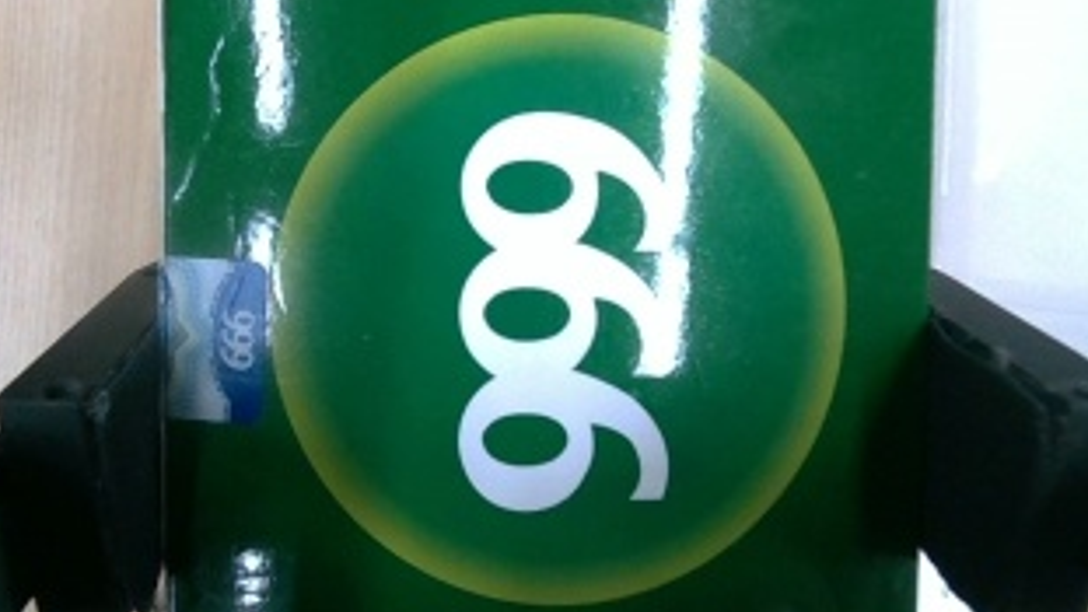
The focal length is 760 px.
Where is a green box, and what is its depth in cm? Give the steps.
Pixel: (550, 68)
Opposite edges: (169, 258), (925, 258)
Size in pixels = 925 − 169 = 756 px
True size ≈ 7.7 cm
Distance from the camera = focal length × true size ÷ size in pixels = 760 × 7.7 ÷ 756 = 7.7 cm
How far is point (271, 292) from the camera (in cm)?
7.6
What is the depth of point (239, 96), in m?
0.074
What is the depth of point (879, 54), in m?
0.076
